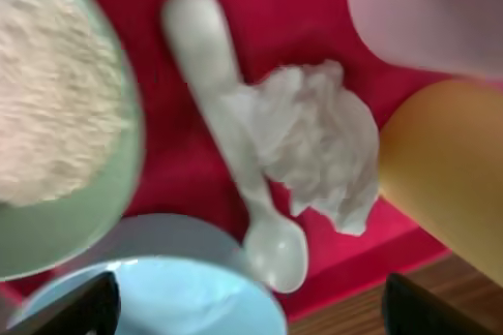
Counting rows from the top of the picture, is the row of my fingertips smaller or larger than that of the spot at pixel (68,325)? smaller
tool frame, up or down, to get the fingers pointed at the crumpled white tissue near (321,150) up
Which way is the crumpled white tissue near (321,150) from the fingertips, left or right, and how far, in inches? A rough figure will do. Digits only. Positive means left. -1
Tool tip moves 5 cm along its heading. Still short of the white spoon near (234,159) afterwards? yes
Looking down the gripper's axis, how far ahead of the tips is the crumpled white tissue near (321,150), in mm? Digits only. 47
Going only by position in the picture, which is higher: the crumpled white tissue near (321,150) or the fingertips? the crumpled white tissue near (321,150)
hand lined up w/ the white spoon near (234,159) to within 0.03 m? yes
